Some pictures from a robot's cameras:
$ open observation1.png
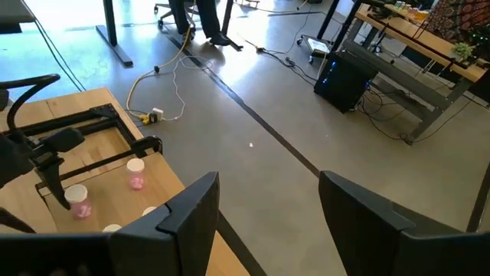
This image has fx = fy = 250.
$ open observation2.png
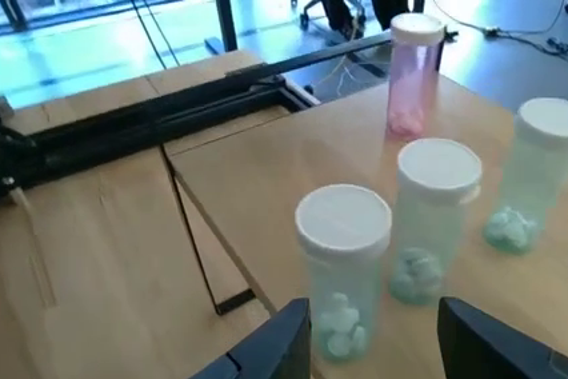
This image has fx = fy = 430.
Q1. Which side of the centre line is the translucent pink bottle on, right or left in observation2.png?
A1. right

